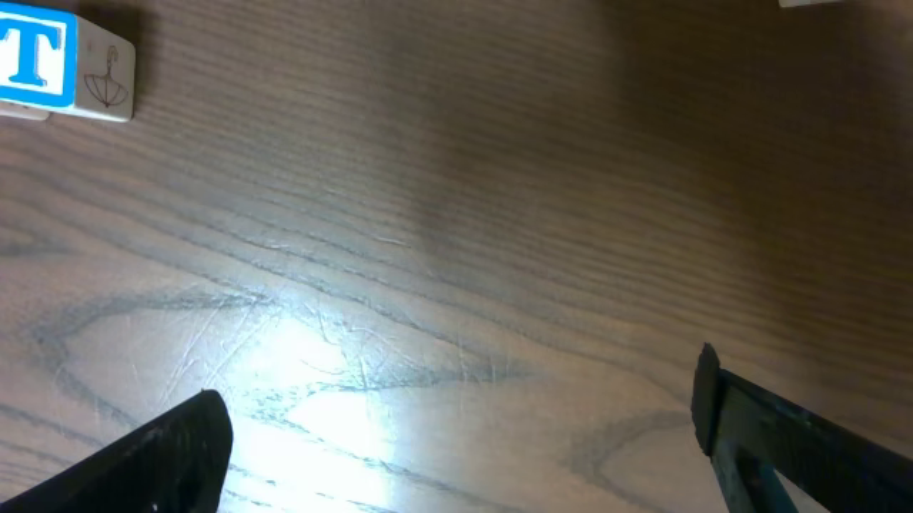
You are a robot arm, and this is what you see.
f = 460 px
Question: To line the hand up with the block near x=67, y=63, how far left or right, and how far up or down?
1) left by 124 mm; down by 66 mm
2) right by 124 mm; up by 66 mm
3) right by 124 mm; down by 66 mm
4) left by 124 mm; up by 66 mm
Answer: 4

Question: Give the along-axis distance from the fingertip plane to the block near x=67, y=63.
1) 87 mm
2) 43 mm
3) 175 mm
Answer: 1

